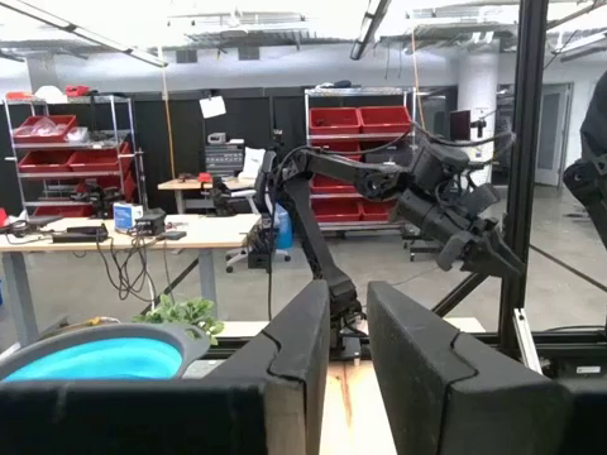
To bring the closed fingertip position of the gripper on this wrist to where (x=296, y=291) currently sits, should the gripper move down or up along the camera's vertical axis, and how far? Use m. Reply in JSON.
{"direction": "down", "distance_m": 0.518}

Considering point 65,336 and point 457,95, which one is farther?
point 457,95

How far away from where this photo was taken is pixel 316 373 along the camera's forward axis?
0.242 feet

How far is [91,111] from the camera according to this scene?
471.2 cm

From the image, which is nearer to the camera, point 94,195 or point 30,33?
point 94,195

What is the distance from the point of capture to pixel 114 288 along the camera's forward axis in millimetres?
3525

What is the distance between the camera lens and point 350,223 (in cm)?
483.3

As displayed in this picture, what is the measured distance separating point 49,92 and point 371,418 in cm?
514.8

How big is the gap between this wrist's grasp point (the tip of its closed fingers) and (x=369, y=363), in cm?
76.0

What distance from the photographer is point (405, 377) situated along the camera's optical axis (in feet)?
0.250

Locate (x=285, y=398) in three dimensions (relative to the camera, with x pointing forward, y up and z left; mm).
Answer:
(45, -19, 2)

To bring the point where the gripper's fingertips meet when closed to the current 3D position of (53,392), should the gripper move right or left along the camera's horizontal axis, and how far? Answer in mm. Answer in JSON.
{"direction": "left", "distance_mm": 35}

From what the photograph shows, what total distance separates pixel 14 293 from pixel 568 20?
19.518ft

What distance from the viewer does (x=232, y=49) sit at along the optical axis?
503.0 cm

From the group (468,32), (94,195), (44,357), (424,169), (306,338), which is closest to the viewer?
(306,338)

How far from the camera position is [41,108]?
467.8cm

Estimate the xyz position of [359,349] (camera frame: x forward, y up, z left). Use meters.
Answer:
(0.818, -0.245, -0.113)

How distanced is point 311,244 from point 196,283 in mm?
2883

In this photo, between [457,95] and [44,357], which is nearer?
[44,357]

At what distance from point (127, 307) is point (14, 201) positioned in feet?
8.583

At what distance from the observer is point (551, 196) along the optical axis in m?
5.273

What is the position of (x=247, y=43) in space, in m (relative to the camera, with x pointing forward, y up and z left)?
(4.979, 2.229, 0.680)

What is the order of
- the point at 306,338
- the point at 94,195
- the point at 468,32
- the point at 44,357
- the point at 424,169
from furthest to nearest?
1. the point at 468,32
2. the point at 94,195
3. the point at 424,169
4. the point at 44,357
5. the point at 306,338

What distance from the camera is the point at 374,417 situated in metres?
0.655

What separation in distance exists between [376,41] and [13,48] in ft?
14.378

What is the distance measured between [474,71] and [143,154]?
4022 millimetres

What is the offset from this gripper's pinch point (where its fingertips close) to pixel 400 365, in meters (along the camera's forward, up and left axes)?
(-0.031, -0.007, -0.006)
